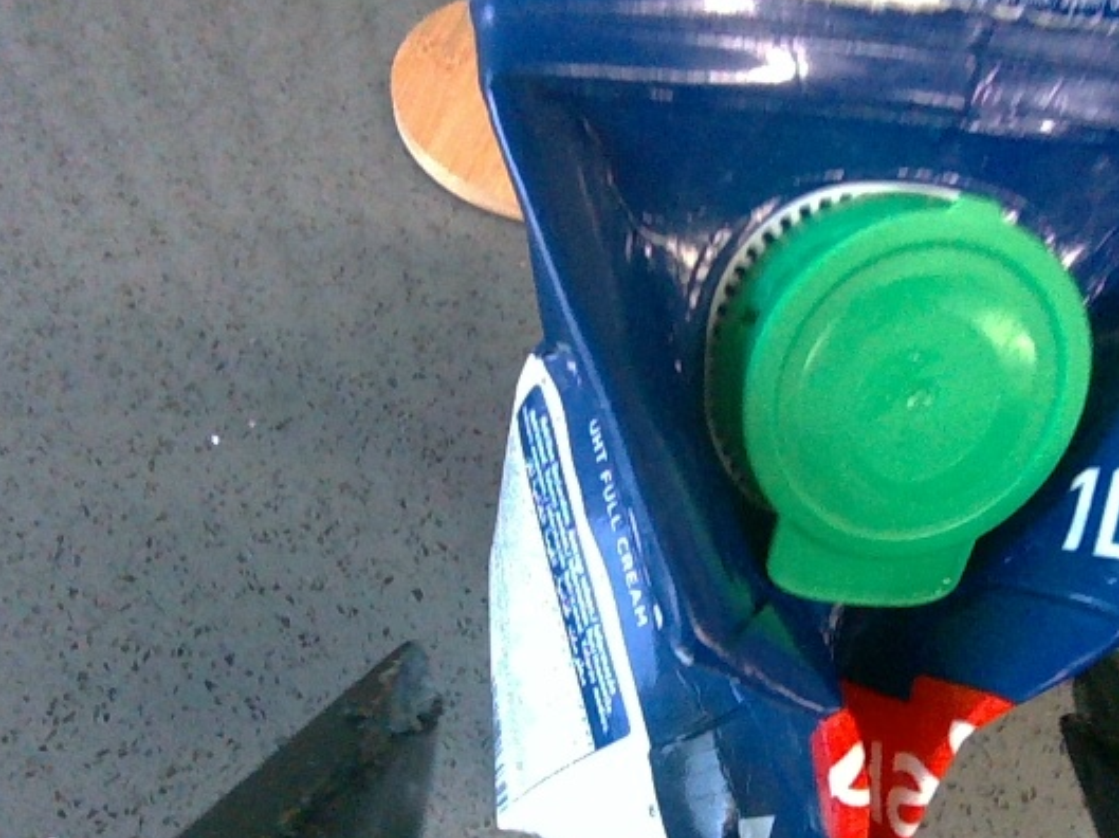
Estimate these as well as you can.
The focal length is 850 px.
Prompt: I'm curious how wide the green cap @ (900,348) is.
A. 0.6 cm B. 1.8 cm C. 1.1 cm D. 3.1 cm
Response: D

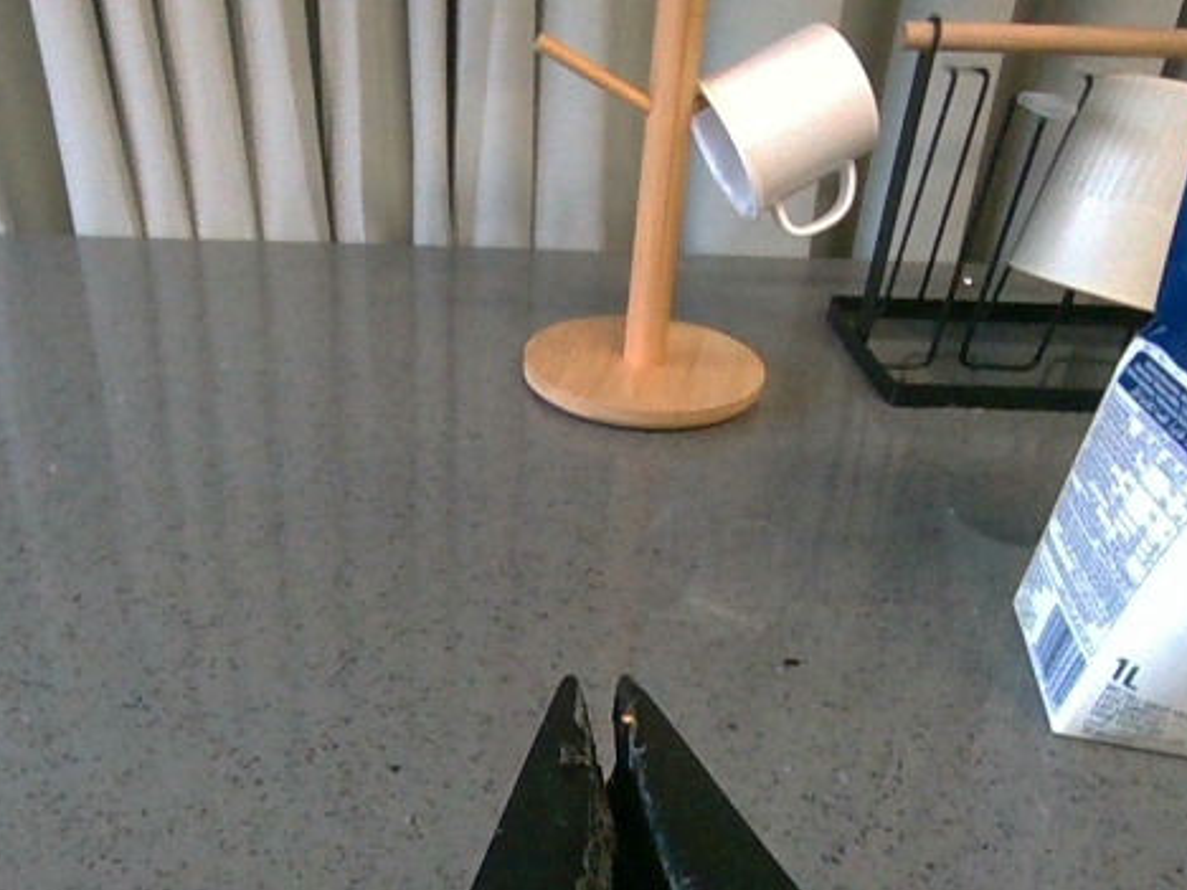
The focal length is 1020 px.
Prompt: I'm curious how wide the cup @ (787,120) is.
A. 2.3 cm B. 8.0 cm C. 5.3 cm D. 3.5 cm
Response: B

